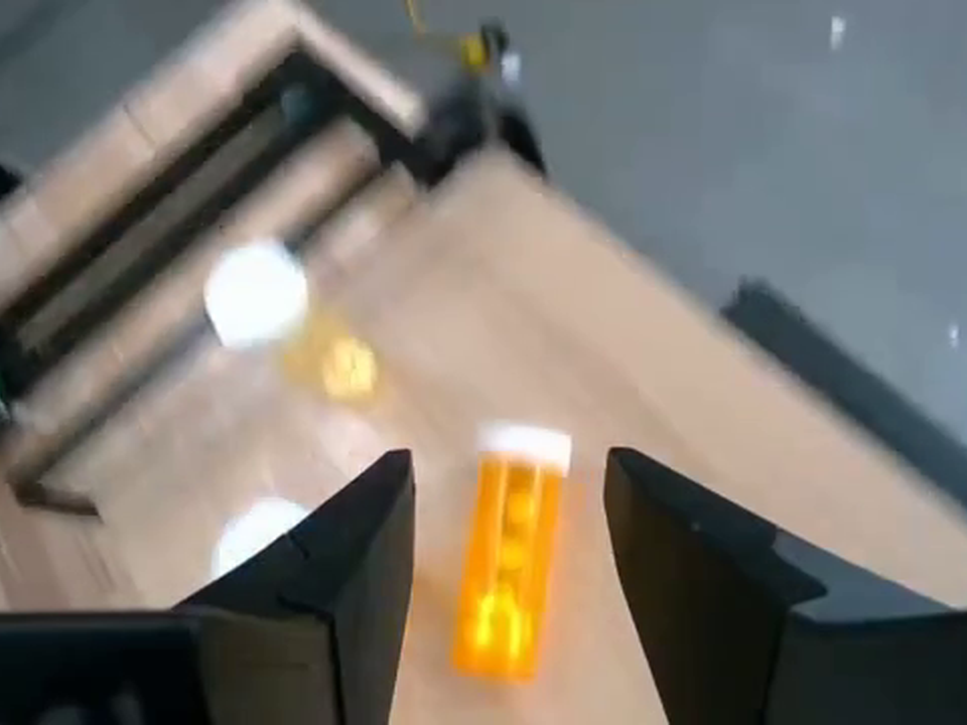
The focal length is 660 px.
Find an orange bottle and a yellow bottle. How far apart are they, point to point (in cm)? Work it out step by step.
Orange bottle: at (508, 558), depth ≈ 17.5 cm
Yellow bottle: at (277, 313), depth ≈ 16.5 cm
Difference in the image plane ≈ 8.8 cm
Depth difference = 17.5 - 16.5 = 1.0 cm
Straight-line distance = sqrt(difference in the image plane^2 + depth difference^2) = sqrt(8.8^2 + 1.0^2) = 8.9 cm
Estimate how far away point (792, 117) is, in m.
1.33
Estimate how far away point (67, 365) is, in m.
0.47
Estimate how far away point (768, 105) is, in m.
1.36
